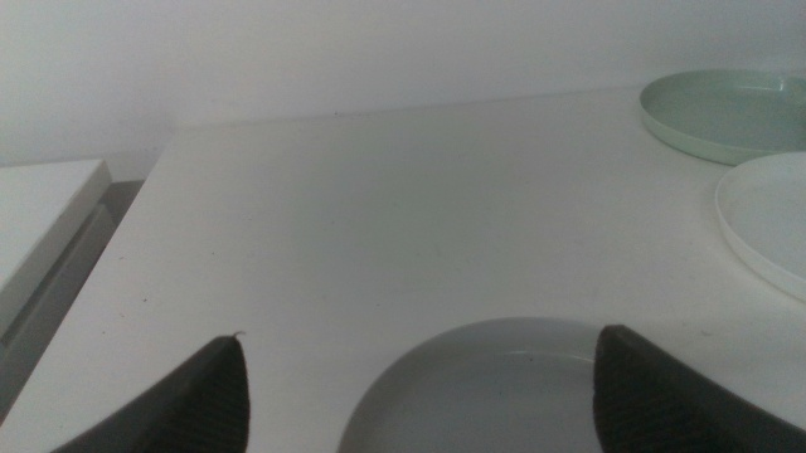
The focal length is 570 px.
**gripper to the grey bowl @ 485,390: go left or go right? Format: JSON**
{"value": "right"}

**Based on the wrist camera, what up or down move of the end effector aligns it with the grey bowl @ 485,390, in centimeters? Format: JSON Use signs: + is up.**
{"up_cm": -11.7}

